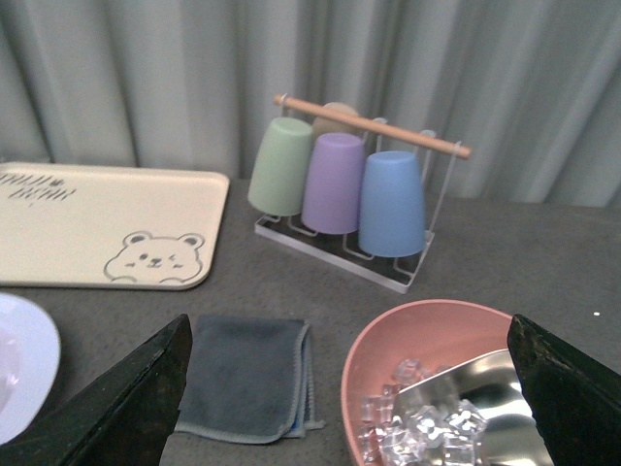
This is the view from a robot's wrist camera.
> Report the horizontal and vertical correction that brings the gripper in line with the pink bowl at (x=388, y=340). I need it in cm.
5.7 centimeters to the right and 16.9 centimeters down.
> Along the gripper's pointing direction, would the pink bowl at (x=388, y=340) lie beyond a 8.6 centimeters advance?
Yes.
